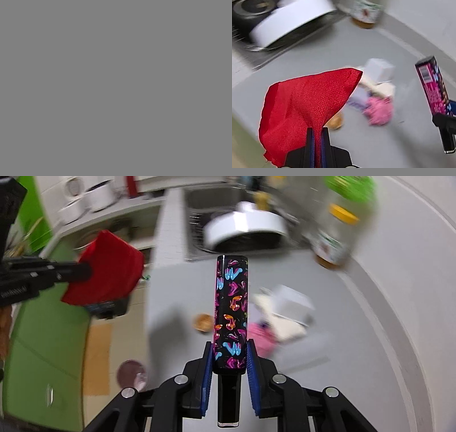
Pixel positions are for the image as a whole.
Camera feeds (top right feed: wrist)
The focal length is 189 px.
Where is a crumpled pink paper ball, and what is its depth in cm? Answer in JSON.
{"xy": [378, 110], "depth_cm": 34.1}
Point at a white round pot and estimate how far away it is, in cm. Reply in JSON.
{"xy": [296, 20], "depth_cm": 38.5}
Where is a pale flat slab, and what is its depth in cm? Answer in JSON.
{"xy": [378, 88], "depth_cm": 39.0}
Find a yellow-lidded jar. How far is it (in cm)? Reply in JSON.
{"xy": [371, 3], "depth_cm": 50.8}
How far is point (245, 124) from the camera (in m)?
0.309
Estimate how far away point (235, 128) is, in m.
1.139
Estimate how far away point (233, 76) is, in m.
0.368
